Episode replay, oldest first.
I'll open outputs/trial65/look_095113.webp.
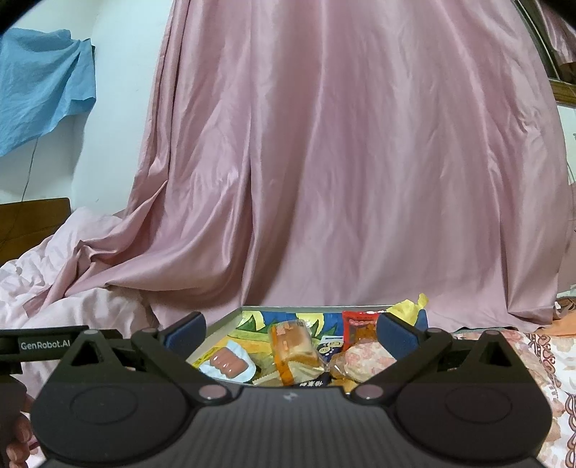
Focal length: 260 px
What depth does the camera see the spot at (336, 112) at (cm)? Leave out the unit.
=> 55.1
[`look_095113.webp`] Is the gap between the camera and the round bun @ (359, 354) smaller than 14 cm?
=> no
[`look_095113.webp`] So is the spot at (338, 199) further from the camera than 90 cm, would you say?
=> no
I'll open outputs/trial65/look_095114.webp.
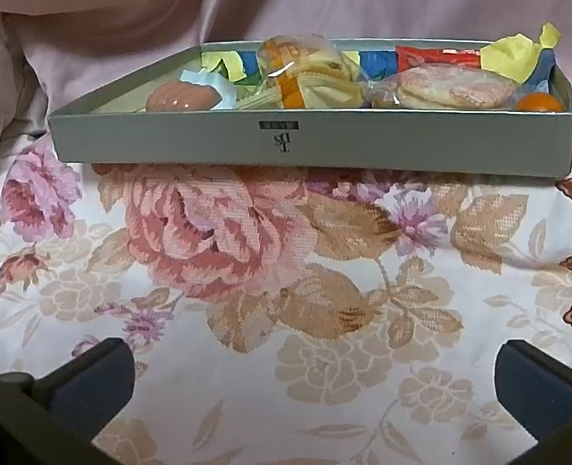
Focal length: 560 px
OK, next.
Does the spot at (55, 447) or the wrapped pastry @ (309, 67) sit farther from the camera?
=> wrapped pastry @ (309, 67)
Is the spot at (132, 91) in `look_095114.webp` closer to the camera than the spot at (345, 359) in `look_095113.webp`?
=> no
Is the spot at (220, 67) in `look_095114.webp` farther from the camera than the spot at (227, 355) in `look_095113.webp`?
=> yes
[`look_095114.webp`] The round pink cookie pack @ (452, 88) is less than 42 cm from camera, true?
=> yes
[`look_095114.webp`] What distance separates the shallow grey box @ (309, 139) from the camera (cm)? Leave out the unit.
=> 31.4
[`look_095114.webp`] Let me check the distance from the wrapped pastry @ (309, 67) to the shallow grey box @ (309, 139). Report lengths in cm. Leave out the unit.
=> 4.8
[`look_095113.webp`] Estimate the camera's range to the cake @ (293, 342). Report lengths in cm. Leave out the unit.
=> 30.0
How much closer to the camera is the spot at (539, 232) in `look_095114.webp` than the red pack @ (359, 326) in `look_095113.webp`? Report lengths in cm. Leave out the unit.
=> 11.6
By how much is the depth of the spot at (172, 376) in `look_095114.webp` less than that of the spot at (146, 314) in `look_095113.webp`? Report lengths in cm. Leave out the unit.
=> 19.0
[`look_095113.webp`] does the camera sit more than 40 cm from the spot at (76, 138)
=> yes
